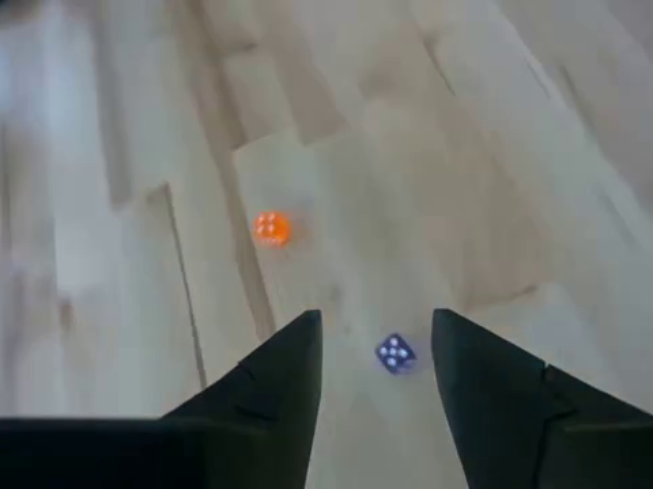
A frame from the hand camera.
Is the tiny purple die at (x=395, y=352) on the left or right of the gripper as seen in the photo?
Right
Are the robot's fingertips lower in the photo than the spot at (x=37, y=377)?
No
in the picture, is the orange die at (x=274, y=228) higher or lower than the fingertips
Higher
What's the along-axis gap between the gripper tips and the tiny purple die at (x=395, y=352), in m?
Approximately 0.075 m
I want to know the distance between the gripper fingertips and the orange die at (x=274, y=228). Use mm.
Approximately 132 mm
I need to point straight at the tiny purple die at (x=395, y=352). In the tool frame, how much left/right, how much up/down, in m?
Right 0.015 m; down 0.057 m
